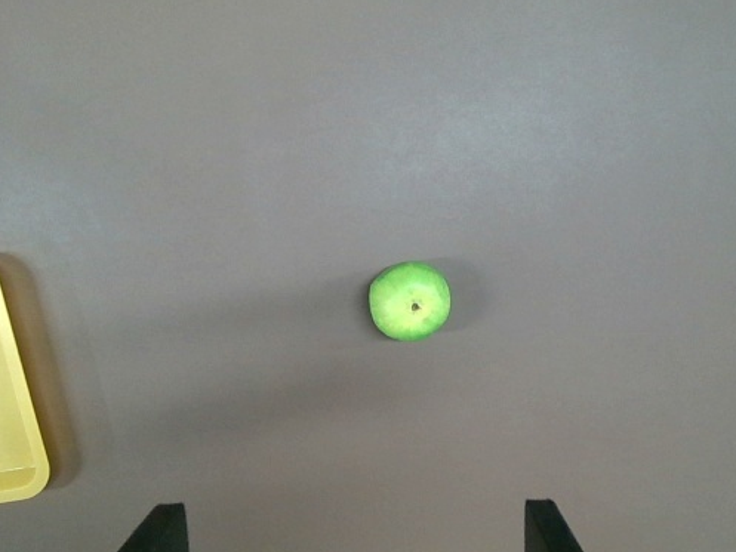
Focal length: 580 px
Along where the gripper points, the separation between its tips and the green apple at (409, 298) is 37 centimeters.
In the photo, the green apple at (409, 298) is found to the right of the gripper.
